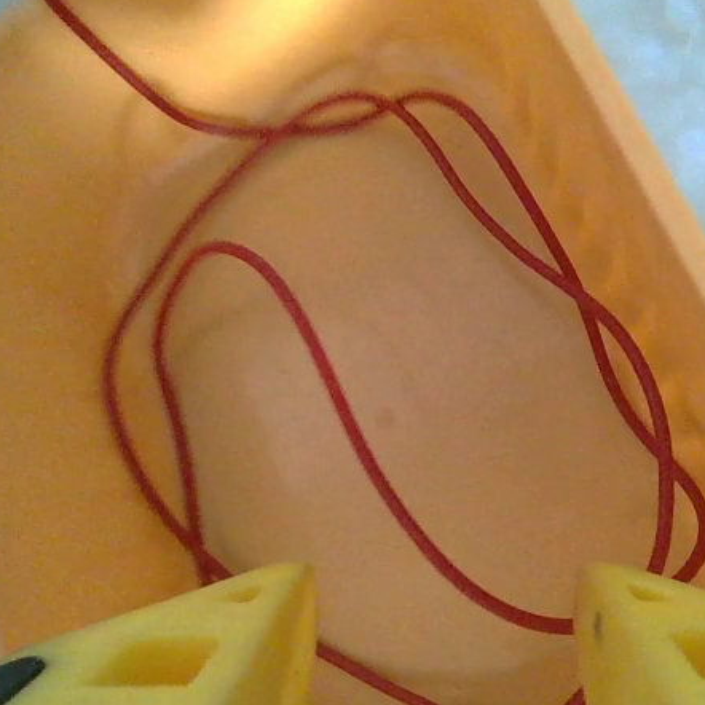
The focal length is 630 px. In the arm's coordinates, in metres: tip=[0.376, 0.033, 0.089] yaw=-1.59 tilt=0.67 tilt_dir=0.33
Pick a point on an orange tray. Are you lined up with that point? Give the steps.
Orange tray: at (29, 287)
Going straight down, the gripper lands at: (520, 535)
Error right in the image ~ -0.131 m
Error up in the image ~ 0.068 m
Image right, in the arm's axes = (cos(yaw), sin(yaw)) = (cos(-1.59), sin(-1.59)) = (-0.019, -1.000)
Image up, in the arm's axes = (-sin(yaw), cos(yaw)) = (1.000, -0.019)
Move = error right * image right + error up * image up = -0.131 * (-0.019, -1.000) + 0.068 * (1.000, -0.019) = (0.070, 0.130) m
New position = tip + move = (0.376, 0.033) + (0.070, 0.130) = (0.446, 0.163) m
Distance to move = sqrt(0.070**2 + 0.130**2) = 0.148 m
Lined up (within 0.02 m)? 0.148 >= 0.02, so no
